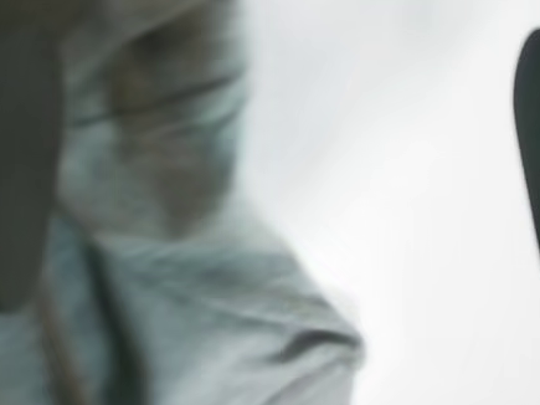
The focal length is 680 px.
<question>Estimate how far from the lens the spot at (373,272) is. Answer in centimetres. Tell me briefly.</question>
<answer>Looks like 27.2 centimetres.</answer>
<question>What distance is the spot at (232,231) from the camera at (centimetres)? Tell me briefly.</question>
<answer>About 24.3 centimetres.</answer>
<question>Which one is more in the foreground, the spot at (330,241) or the spot at (503,328)? Tell me briefly.</question>
<answer>Going with the spot at (330,241).</answer>
<question>Give the depth of the spot at (505,265) relative to the camera. Answer in centimetres. Tell me briefly.</question>
<answer>The spot at (505,265) sits about 29.9 centimetres away.</answer>
<question>What's the camera depth reading for the spot at (441,287) (centimetres)? Tell me briefly.</question>
<answer>28.7 centimetres or so.</answer>
<question>The spot at (373,272) to the spot at (330,241), how far (centimetres)? Tell me briefly.</question>
<answer>roughly 2.4 centimetres</answer>
<question>From the camera, how far is the spot at (421,136) (centimetres)? Tell me briefly.</question>
<answer>27.1 centimetres or so.</answer>
